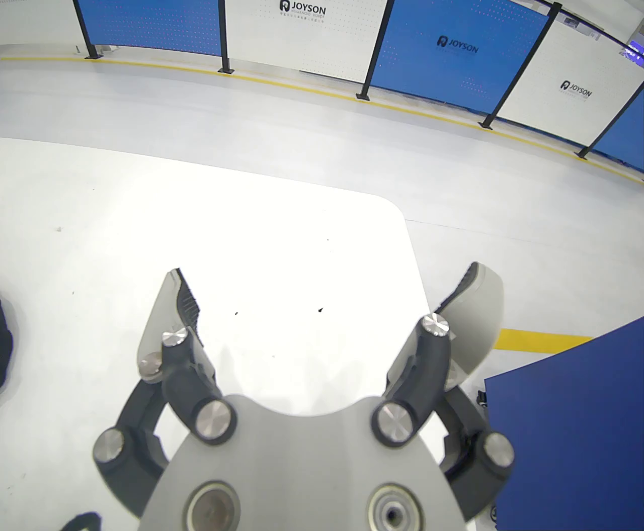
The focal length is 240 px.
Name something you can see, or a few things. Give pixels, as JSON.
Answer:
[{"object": "blue box", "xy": [568, 427]}]

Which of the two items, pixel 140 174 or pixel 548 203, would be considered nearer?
pixel 140 174

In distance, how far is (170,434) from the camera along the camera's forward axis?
18.4 centimetres

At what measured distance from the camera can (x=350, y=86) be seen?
2387 mm

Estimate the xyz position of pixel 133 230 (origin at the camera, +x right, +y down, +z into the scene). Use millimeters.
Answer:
(-230, -34, 304)

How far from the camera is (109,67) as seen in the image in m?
2.09

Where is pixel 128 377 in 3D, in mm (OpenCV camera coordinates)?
(-161, 106, 204)

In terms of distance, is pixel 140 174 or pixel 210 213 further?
pixel 140 174

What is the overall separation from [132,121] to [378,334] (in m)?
2.10

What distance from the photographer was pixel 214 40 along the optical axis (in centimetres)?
212.7

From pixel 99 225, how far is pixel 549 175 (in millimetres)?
3233

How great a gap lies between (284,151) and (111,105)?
1332 mm

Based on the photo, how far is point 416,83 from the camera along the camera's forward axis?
2.29 metres

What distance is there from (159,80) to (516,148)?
353.4cm

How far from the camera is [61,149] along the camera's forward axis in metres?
0.37

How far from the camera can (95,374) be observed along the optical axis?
7.89 inches

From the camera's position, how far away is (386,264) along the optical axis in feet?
1.09

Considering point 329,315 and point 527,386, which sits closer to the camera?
point 329,315
